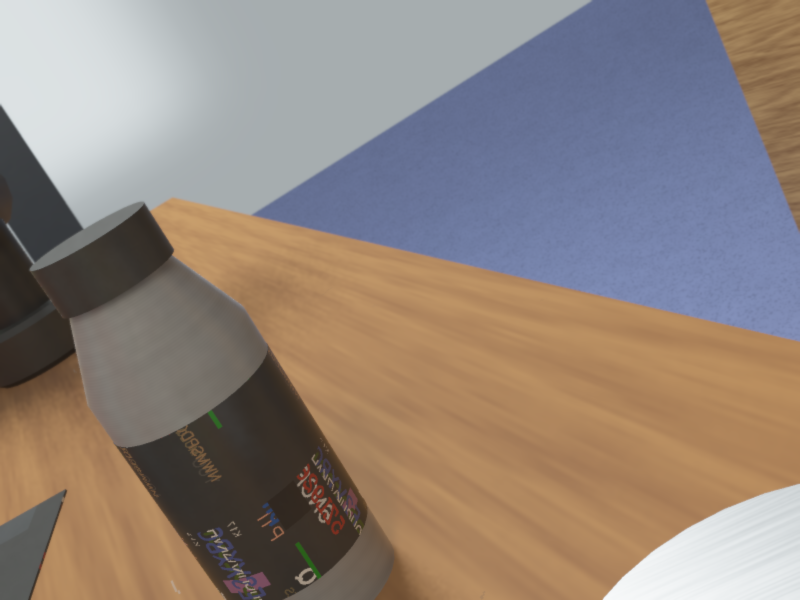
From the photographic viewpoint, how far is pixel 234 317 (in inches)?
9.39

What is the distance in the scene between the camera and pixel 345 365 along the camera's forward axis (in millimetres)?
404

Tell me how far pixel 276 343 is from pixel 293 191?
14.442 feet

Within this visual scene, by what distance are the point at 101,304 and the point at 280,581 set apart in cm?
7.8

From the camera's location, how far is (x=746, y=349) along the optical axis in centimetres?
27.0

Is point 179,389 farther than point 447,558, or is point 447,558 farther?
point 447,558

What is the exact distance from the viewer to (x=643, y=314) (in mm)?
316

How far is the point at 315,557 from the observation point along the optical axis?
0.244m

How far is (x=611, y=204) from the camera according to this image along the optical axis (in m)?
2.575

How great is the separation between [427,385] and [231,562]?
0.122 meters

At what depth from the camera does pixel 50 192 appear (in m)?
2.551

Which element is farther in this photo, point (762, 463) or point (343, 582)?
point (343, 582)

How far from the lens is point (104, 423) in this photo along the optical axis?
236 mm

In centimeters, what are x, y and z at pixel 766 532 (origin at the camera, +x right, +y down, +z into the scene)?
(5.6, 3.5, 15.5)

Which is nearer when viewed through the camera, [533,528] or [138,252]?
[138,252]

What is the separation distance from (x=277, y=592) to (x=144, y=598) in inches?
3.50

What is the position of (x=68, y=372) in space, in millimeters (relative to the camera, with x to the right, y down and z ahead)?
(-203, 44, 623)

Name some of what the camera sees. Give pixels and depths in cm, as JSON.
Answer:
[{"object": "bottle", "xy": [211, 419], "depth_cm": 23.0}]
